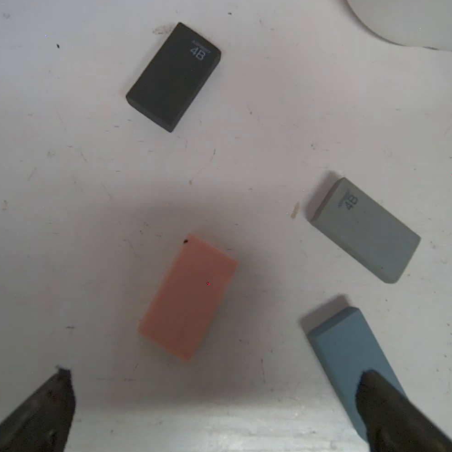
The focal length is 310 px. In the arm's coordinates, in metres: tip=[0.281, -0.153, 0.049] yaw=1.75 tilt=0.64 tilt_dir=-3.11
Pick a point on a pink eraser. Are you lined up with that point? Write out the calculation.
Pink eraser: at (187, 297)
Spot straight below the gripper: (201, 350)
Error right in the image ≈ -0.007 m
Error up in the image ≈ 0.023 m
Image right, in the arm's axes = (cos(yaw), sin(yaw)) = (cos(1.75), sin(1.75)) = (-0.178, 0.984)
Image up, in the arm's axes = (-sin(yaw), cos(yaw)) = (-0.984, -0.178)
Move = error right × image right + error up × image up = -0.007 × (-0.178, 0.984) + 0.023 × (-0.984, -0.178) = (-0.021, -0.011) m
Goal = tip + move = (0.281, -0.153) + (-0.021, -0.011) = (0.260, -0.164) m
Length of the move = √((-0.021)² + (-0.011)²) = 0.024 m
Lined up (within 0.02 m)? 0.024 ≥ 0.02, so no
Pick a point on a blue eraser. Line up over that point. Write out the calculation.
Blue eraser: at (341, 351)
Spot straight below the gripper: (201, 350)
Error right in the image ≈ 0.058 m
Error up in the image ≈ 0.001 m
Image right, in the arm's axes = (cos(yaw), sin(yaw)) = (cos(1.75), sin(1.75)) = (-0.178, 0.984)
Image up, in the arm's axes = (-sin(yaw), cos(yaw)) = (-0.984, -0.178)
Move = error right × image right + error up × image up = 0.058 × (-0.178, 0.984) + 0.001 × (-0.984, -0.178) = (-0.011, 0.057) m
Goal = tip + move = (0.281, -0.153) + (-0.011, 0.057) = (0.270, -0.096) m
Length of the move = √((-0.011)² + 0.057²) = 0.058 m
Lined up before the move (within 0.02 m)? 0.058 ≥ 0.02, so no
